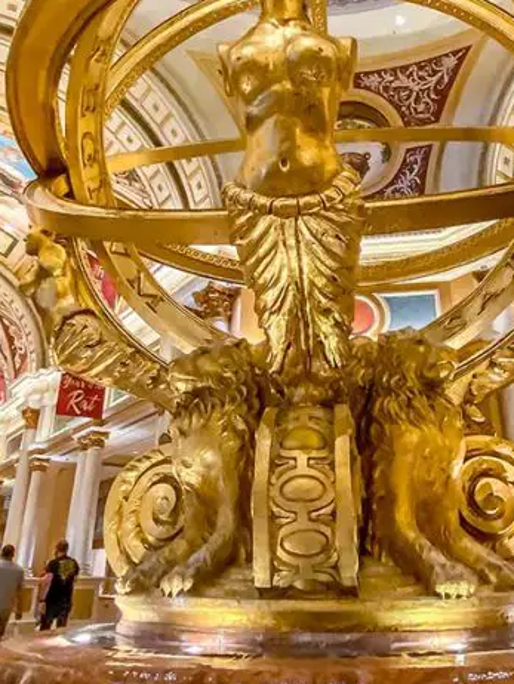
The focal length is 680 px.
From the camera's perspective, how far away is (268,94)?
209cm

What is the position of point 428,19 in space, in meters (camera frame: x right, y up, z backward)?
(2.12, 3.97, -7.93)

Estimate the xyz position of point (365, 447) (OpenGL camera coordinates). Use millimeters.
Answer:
(332, -313, -2048)

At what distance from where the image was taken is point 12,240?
46.0ft

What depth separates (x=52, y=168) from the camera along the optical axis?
2.44m

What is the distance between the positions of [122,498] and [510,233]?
1.90 metres

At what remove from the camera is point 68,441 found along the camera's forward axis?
14.1 m

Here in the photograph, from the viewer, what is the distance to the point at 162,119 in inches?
344

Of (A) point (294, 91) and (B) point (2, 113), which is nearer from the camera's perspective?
(A) point (294, 91)

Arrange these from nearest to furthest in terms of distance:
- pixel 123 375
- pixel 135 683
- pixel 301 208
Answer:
pixel 135 683 → pixel 301 208 → pixel 123 375

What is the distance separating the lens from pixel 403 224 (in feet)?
7.01

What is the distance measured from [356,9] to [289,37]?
270 inches

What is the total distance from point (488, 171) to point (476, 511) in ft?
25.3

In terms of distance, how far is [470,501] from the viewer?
1992 millimetres

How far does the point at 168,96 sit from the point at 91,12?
672cm

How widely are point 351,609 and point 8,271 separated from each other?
1440cm

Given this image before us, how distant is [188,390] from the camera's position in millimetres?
2159

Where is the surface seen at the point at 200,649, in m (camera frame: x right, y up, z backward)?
(-0.13, -0.72, -1.68)

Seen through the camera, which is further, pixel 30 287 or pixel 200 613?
pixel 30 287

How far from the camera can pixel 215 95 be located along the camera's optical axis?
8628mm

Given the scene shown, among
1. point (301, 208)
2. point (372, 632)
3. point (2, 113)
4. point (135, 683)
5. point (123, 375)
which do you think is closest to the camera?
point (135, 683)

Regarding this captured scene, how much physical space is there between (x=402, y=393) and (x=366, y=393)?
0.12m

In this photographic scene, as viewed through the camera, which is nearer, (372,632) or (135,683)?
(135,683)
